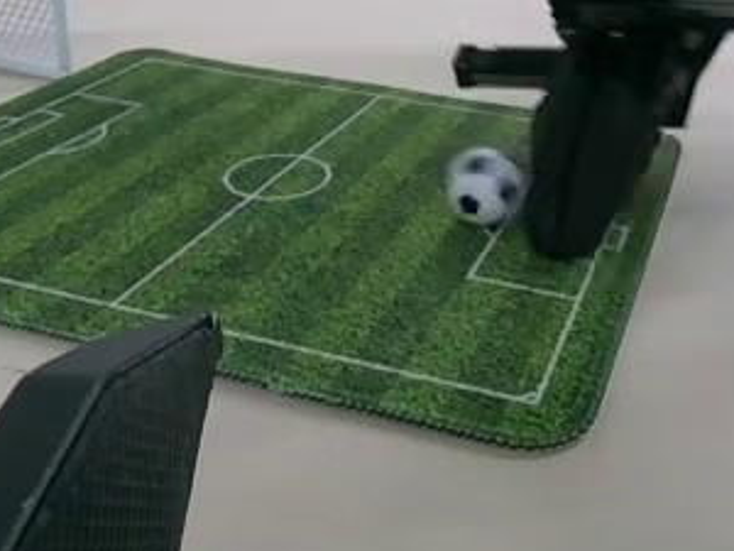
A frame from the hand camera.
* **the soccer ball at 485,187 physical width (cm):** 2.3
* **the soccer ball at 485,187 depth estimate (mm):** 274
